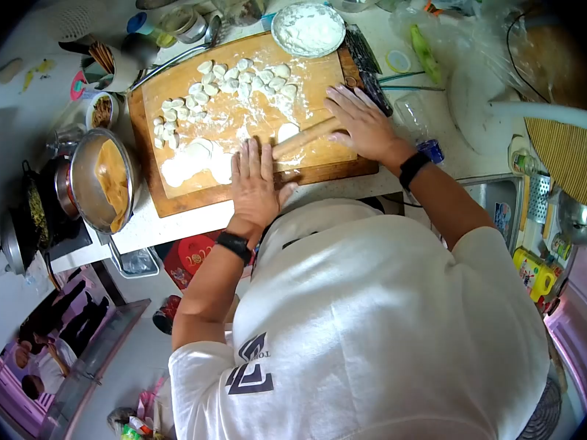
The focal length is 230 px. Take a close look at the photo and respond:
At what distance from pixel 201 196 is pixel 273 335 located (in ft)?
1.426

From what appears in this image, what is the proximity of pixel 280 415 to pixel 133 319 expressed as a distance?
2118 mm

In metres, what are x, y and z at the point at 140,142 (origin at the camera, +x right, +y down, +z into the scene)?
(-0.398, -0.212, 0.467)

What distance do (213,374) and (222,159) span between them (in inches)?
16.18

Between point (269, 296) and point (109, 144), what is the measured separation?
24.98 inches

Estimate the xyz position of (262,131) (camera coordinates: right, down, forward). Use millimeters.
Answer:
(-64, -185, 443)

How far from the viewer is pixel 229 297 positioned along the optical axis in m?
0.333

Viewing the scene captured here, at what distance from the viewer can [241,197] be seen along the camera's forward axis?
1.391 ft

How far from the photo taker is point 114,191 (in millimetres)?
490

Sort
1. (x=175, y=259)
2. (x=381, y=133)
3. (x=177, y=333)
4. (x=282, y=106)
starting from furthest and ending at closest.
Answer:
(x=175, y=259), (x=282, y=106), (x=381, y=133), (x=177, y=333)

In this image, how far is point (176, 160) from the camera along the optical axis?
1.536 ft

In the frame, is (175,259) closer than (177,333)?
No

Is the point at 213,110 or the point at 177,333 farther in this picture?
the point at 213,110

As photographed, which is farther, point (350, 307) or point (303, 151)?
point (303, 151)

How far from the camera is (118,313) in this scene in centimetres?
160.9

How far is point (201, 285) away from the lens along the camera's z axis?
330 millimetres

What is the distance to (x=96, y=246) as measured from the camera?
0.630m

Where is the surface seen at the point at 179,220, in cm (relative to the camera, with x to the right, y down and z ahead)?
(-31.3, -0.4, 56.9)

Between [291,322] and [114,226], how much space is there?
51.9 cm

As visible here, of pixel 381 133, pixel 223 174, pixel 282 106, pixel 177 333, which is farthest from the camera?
pixel 223 174

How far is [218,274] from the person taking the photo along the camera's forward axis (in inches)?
13.52

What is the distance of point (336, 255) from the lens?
219mm

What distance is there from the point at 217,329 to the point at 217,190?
33.0 cm
